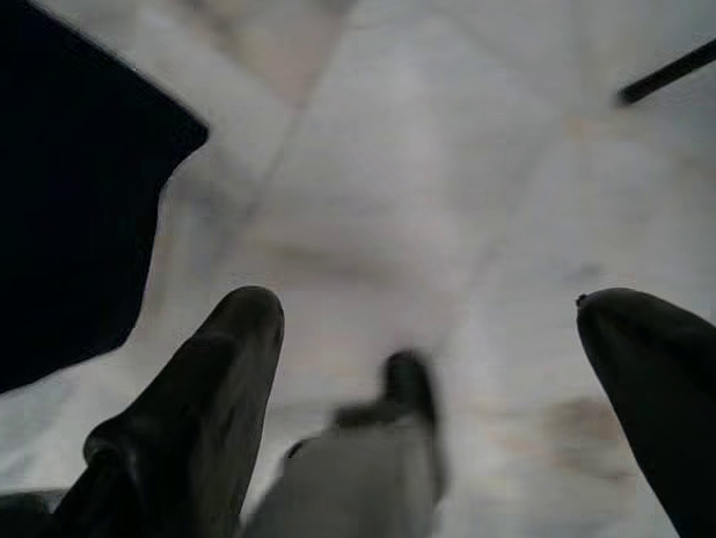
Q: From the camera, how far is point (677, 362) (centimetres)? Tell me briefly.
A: From where the picture was taken, point (677, 362) is about 7.0 centimetres away.
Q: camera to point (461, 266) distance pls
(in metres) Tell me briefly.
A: From the lens, point (461, 266) is about 0.587 metres away.
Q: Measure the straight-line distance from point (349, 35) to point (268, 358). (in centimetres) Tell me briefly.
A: The Euclidean distance from point (349, 35) to point (268, 358) measures 60.6 centimetres.
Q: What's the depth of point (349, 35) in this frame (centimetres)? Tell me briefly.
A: The estimated depth of point (349, 35) from the camera is 60.5 centimetres.
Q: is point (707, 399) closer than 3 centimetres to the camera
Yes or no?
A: No
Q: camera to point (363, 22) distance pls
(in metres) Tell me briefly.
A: The camera is separated from point (363, 22) by 0.602 metres.
